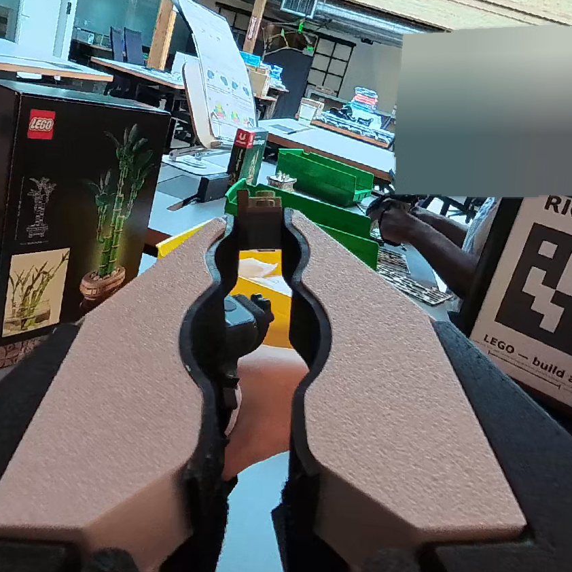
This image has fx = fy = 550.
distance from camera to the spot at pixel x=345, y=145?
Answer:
244.8 cm
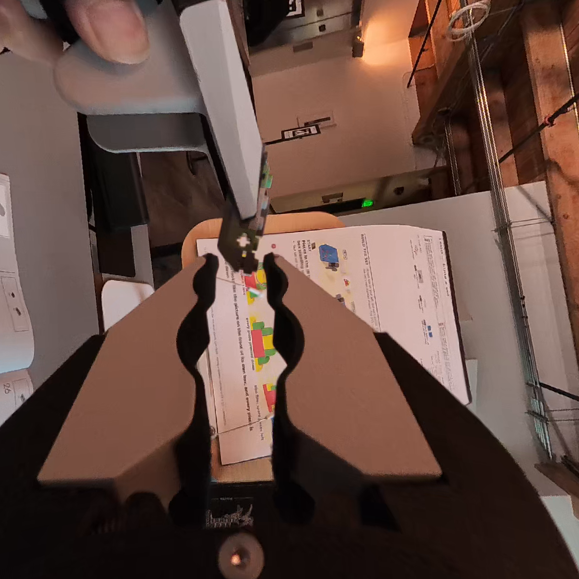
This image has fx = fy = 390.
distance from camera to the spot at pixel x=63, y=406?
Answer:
7.1 cm
